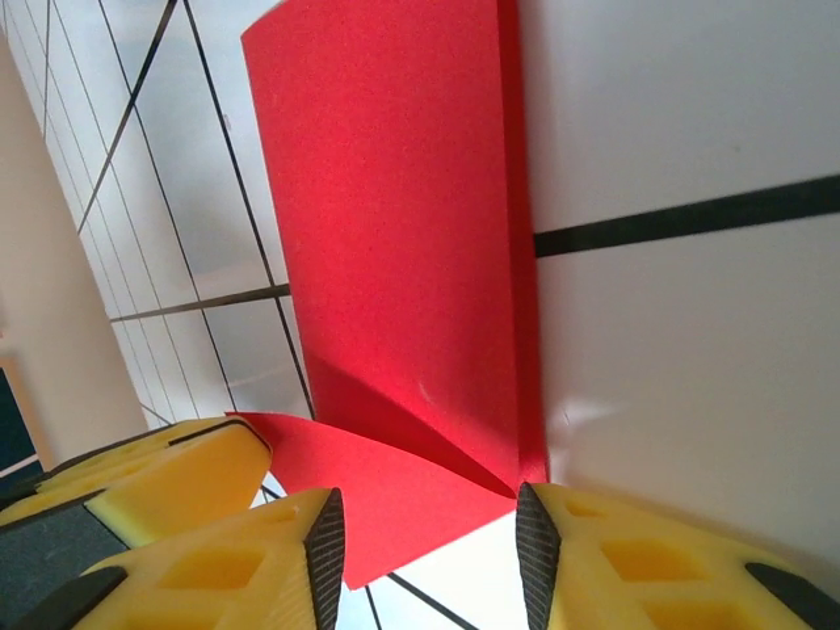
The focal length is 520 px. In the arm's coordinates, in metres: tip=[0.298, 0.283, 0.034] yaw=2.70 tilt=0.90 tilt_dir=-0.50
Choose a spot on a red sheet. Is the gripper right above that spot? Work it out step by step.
Red sheet: at (389, 99)
Spot straight below the gripper: (498, 470)
Error right in the picture ≈ -0.031 m
Error up in the picture ≈ 0.068 m
Picture right, in the arm's axes = (cos(yaw), sin(yaw)) = (cos(2.70), sin(2.70)) = (-0.904, 0.427)
Picture up, in the arm's axes = (-sin(yaw), cos(yaw)) = (-0.427, -0.904)
Move = error right × picture right + error up × picture up = -0.031 × (-0.904, 0.427) + 0.068 × (-0.427, -0.904) = (-0.001, -0.075) m
Goal = tip + move = (0.298, 0.283) + (-0.001, -0.075) = (0.297, 0.208) m
Distance to move = √((-0.001)² + (-0.075)²) = 0.075 m
Lined up (within 0.02 m)? 0.075 ≥ 0.02, so no
